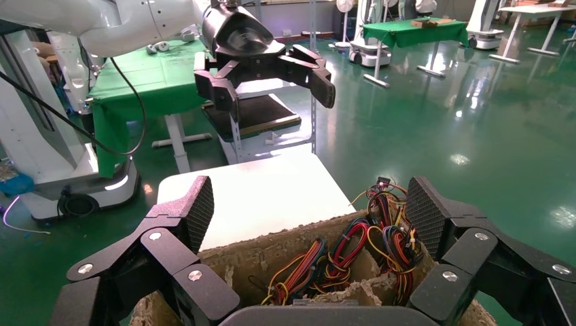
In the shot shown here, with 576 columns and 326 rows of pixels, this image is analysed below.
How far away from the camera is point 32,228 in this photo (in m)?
1.82

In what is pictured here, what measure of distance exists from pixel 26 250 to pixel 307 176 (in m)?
1.73

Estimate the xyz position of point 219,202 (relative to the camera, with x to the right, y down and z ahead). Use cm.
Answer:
(-23.4, 12.0, 97.5)

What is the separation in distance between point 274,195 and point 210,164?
1469mm

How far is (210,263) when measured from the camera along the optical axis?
0.43m

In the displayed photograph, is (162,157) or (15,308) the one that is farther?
(162,157)

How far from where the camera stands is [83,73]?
1.36m

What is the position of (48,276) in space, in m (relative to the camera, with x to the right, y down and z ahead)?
(-1.270, 0.578, 1.541)

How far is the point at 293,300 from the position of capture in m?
0.44

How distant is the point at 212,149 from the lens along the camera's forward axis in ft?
8.31

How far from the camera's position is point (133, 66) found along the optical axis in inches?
60.53

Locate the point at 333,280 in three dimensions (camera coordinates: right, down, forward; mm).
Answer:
(66, 177, 457)

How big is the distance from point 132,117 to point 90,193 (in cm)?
82.3

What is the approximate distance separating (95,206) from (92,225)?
120 mm

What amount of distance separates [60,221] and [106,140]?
95.6 centimetres

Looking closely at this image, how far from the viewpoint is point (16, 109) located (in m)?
1.50

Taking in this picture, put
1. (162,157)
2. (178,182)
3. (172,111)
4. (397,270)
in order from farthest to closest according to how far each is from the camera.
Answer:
(162,157) > (172,111) > (178,182) > (397,270)

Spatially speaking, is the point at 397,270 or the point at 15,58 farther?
the point at 15,58

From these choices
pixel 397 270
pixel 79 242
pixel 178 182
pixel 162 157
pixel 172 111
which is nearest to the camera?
pixel 397 270

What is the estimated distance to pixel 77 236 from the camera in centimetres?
176.6

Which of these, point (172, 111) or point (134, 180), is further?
point (134, 180)

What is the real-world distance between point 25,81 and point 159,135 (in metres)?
1.30

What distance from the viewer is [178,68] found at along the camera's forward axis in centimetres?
149.6
